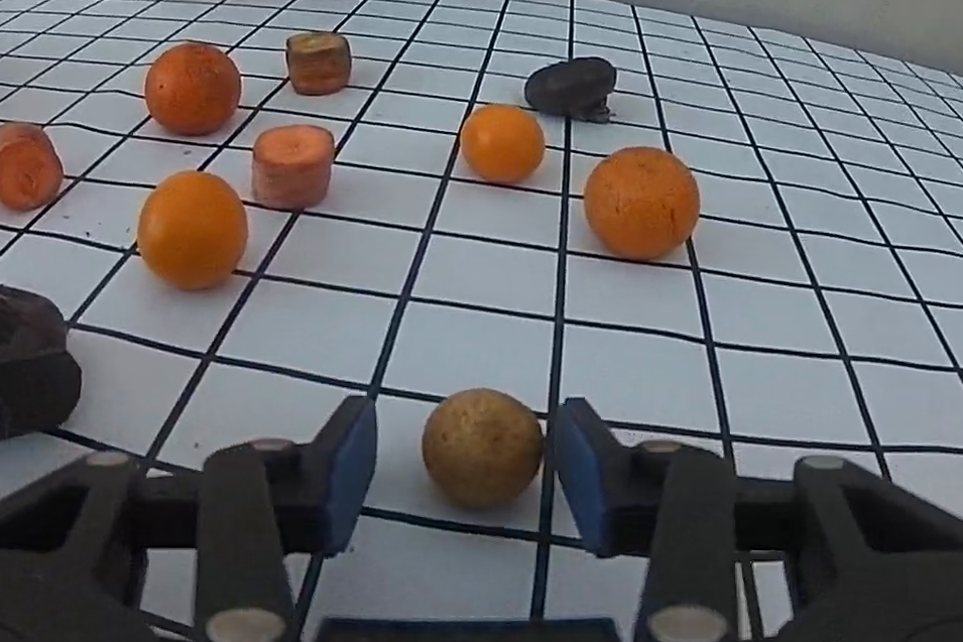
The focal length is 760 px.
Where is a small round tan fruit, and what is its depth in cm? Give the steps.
Pixel: (479, 440)
Edges: (439, 404), (525, 489)
Span in pixels = sqrt((525 - 439)^2 + (489 - 404)^2) = 121 px
True span: about 2.6 cm
Depth = focal length * true span / span in pixels = 760 * 2.6 / 121 = 16.3 cm
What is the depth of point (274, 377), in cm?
19.2
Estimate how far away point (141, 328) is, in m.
0.201
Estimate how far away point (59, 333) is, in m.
0.170
